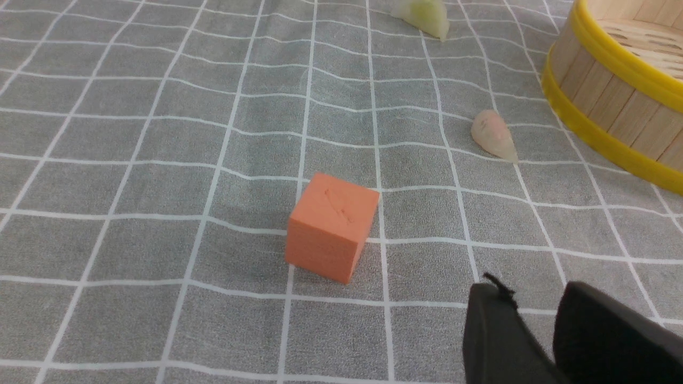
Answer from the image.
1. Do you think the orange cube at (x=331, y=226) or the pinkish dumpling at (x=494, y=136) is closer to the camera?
The orange cube
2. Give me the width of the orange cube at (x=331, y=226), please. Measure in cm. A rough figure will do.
4 centimeters
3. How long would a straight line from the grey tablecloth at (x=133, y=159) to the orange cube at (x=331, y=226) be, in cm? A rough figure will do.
13 centimeters
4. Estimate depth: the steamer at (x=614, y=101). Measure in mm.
326 millimeters
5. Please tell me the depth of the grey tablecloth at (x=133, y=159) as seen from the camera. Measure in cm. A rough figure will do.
27 centimeters
